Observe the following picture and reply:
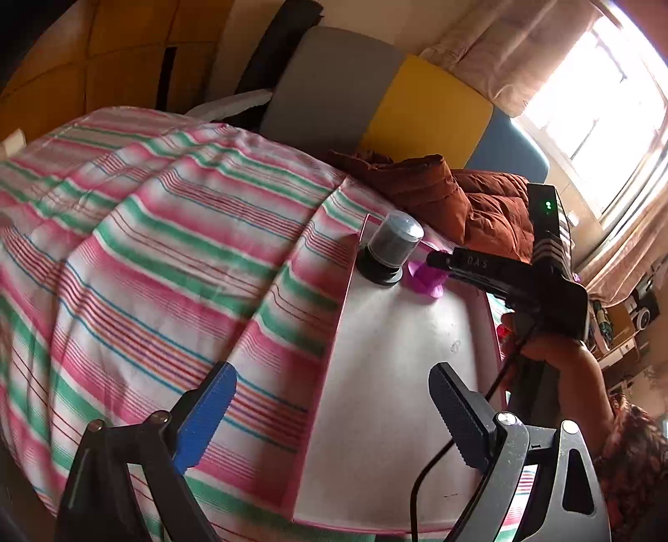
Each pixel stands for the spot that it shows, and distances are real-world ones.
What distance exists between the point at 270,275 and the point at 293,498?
0.589 feet

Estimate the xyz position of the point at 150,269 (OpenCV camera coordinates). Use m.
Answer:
(-0.159, -0.020, 0.184)

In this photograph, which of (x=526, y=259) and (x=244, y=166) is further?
(x=526, y=259)

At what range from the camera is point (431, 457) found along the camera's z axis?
16.9 cm

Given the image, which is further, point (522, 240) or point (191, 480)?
point (522, 240)

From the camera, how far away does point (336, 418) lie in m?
0.168

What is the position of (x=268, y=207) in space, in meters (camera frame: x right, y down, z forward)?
(-0.073, -0.099, 0.282)

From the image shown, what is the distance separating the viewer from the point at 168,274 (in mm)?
188

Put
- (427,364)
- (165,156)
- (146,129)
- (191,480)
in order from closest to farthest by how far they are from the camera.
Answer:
(191,480) → (427,364) → (165,156) → (146,129)

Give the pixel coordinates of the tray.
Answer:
(334,355)

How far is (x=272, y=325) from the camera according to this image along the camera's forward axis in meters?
0.196

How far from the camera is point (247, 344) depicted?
17.0 centimetres

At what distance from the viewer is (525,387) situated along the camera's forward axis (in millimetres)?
144

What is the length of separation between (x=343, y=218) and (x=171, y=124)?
39.5 centimetres

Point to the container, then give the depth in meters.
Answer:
(390, 248), 0.244 meters

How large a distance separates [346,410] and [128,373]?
0.527 feet

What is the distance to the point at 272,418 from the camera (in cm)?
15.5

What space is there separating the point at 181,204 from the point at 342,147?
75.5cm

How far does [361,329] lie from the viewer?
22.4 centimetres
